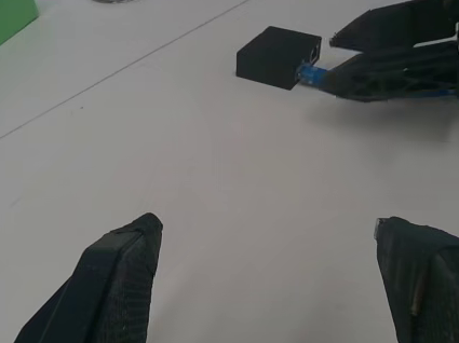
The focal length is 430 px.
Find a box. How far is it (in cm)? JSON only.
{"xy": [278, 54], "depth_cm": 29.7}
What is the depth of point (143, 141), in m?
0.257
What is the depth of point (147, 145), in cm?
25.4
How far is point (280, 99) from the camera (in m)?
0.290
